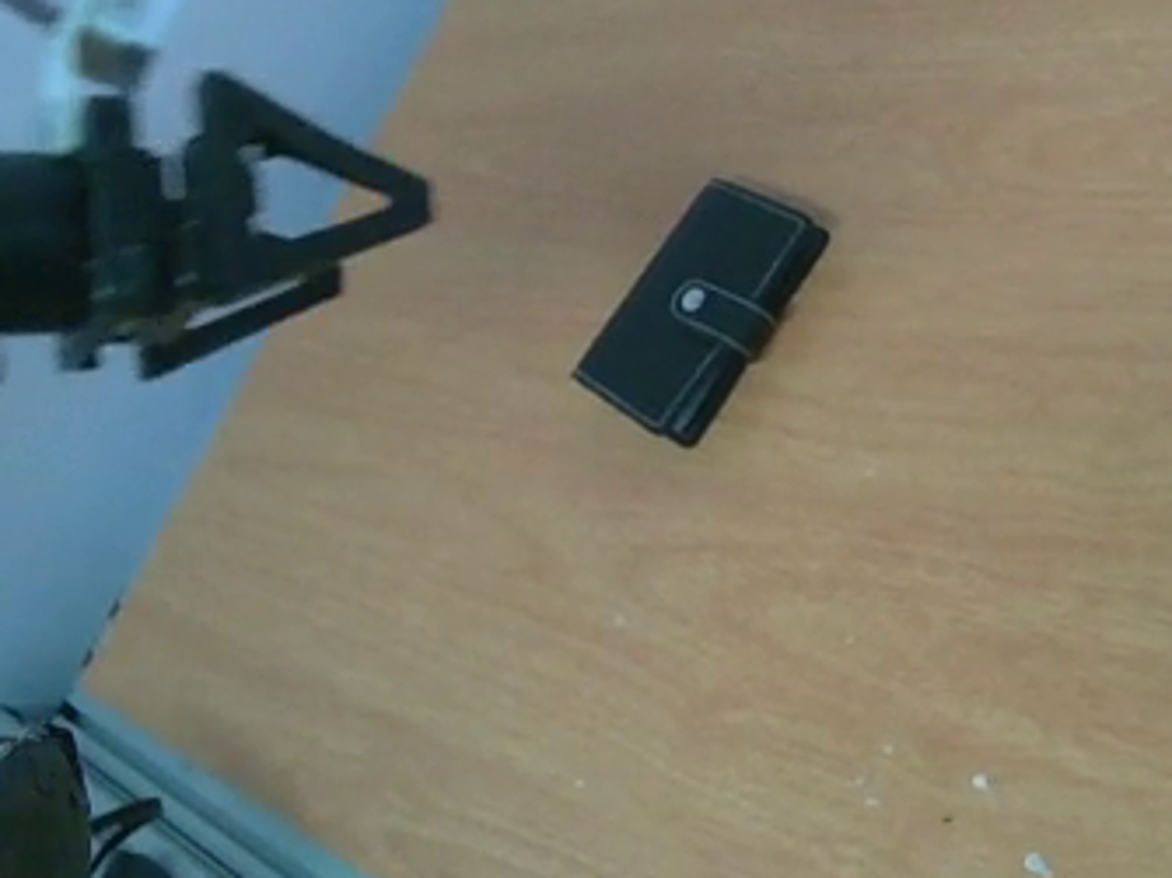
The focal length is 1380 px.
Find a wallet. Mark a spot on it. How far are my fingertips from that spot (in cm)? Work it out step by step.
Where the fingertips would meet: at (716, 813), depth: about 9.5 cm
Wallet: at (697, 320), depth: about 54.6 cm
Forward = object depth - fingertip depth = 54.6 - 9.5 = 45.1 cm
Right of the fingertips: about -0.4 cm
Down from the fingertips: about -3.6 cm
Straight-line distance = sqrt(forward^2 + right^2 + down^2) = sqrt(45.1^2 + (-0.4)^2 + (-3.6)^2) = 45.2 cm
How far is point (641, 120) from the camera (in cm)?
68.1
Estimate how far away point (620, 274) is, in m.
0.627
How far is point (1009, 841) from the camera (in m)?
0.388
